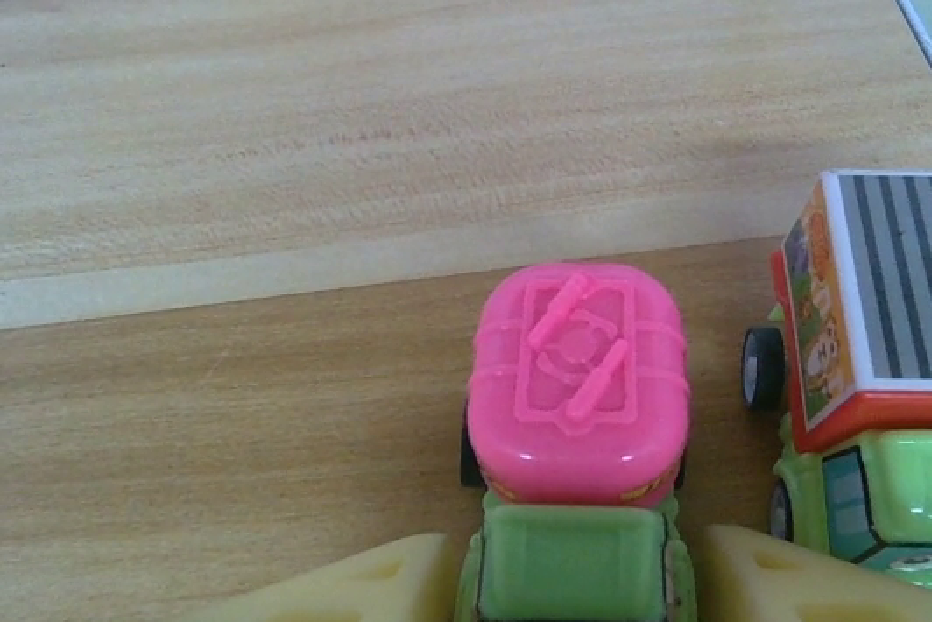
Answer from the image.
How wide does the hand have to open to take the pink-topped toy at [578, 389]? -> about 25 millimeters
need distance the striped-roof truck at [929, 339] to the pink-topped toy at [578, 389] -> about 38 millimeters
